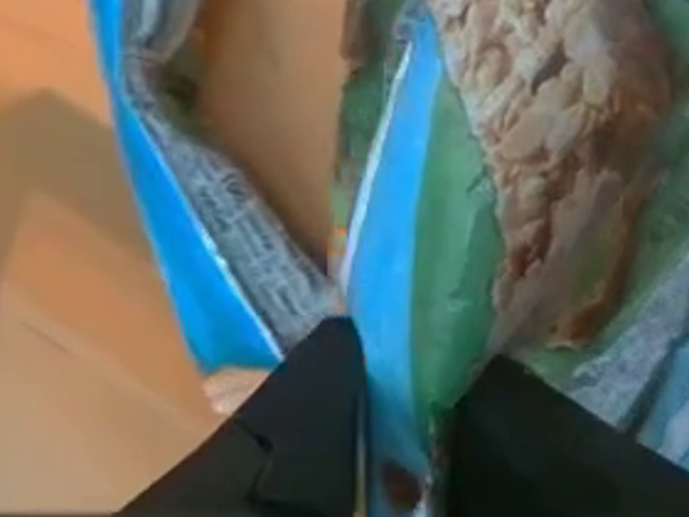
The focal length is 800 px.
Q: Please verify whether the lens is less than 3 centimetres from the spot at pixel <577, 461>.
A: nope
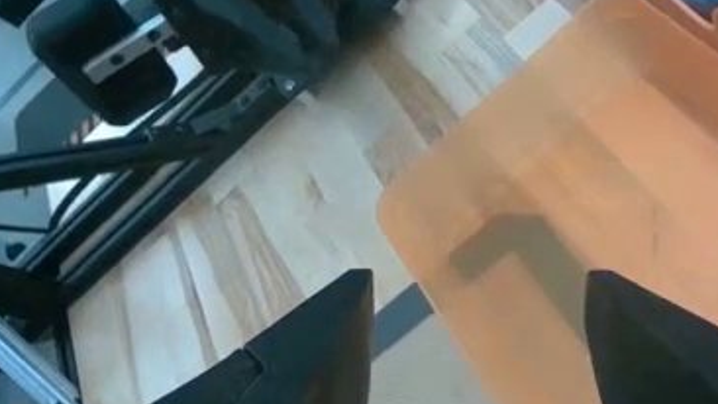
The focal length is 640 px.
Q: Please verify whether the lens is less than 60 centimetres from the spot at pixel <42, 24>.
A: yep
